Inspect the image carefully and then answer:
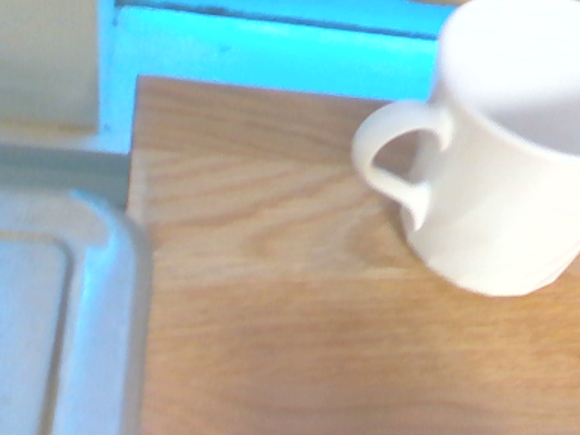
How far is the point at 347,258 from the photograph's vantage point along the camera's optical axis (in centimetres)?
32.9

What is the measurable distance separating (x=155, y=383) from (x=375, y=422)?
0.231 feet

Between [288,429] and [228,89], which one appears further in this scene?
[228,89]

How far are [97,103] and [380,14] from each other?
18.2 centimetres

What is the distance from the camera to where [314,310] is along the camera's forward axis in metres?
0.312

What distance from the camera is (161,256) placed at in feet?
1.033

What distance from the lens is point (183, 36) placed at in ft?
1.655

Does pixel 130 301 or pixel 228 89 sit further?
pixel 228 89

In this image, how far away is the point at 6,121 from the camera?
441 mm

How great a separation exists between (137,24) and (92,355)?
264 mm

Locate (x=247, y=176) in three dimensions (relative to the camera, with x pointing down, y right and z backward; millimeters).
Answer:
(-15, -16, -345)

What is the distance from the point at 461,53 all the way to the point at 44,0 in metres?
0.190

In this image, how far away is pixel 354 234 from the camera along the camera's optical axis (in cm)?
33.7

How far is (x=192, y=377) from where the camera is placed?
28.8cm

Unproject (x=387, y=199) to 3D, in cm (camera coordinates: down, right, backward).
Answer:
(-0.7, 3.8, -35.1)

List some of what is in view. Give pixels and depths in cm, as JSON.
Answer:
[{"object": "counter", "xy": [326, 384], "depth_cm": 29.5}]

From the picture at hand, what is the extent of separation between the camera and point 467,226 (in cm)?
30.4
